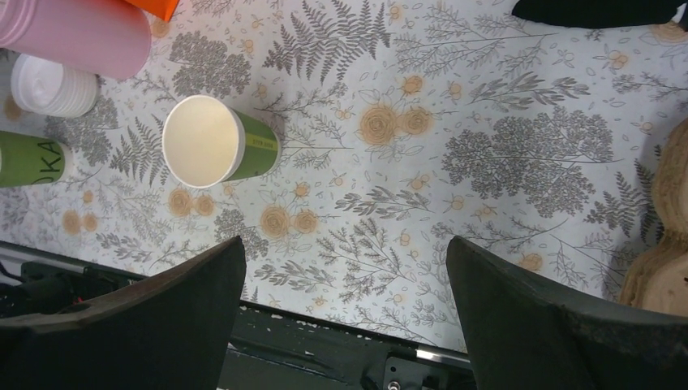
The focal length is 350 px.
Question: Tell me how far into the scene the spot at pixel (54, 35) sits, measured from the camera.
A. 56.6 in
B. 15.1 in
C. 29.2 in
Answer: B.

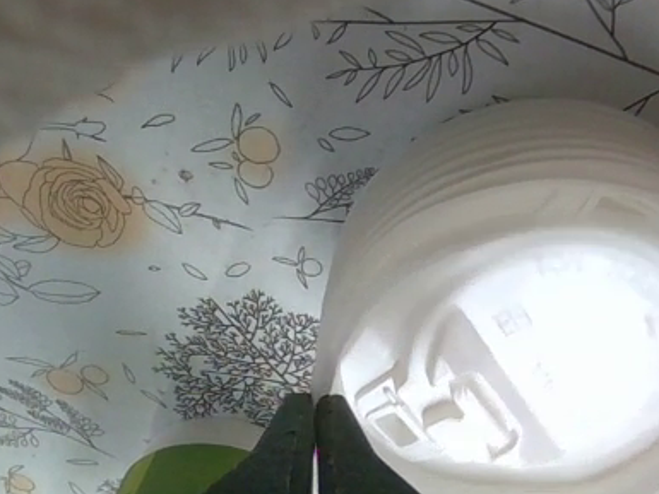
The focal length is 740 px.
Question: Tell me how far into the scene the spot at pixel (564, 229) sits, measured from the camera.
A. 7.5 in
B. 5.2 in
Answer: B.

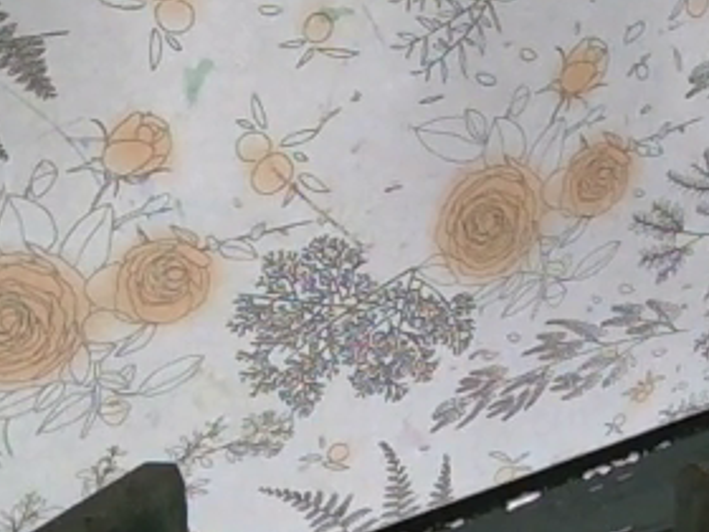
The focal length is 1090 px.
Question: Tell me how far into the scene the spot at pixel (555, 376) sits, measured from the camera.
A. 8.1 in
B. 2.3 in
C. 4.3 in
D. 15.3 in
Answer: D.

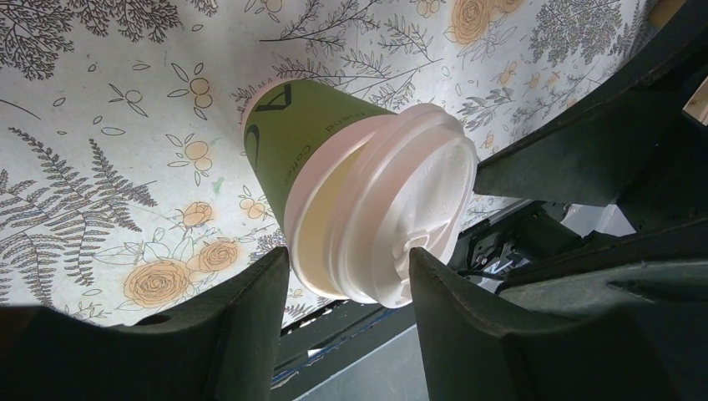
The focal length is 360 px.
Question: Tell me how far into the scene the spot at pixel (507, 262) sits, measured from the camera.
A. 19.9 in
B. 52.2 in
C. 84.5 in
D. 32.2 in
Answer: A.

